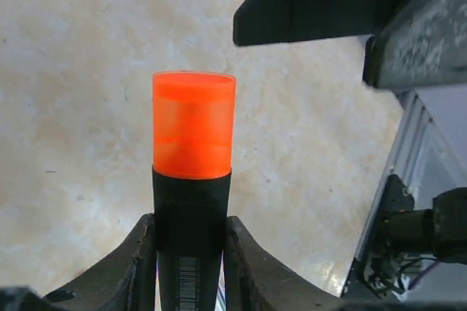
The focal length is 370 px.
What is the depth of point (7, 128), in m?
0.283
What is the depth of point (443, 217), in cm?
45.3
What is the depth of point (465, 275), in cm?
68.0
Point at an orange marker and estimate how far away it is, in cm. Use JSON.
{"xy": [192, 102], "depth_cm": 10.9}
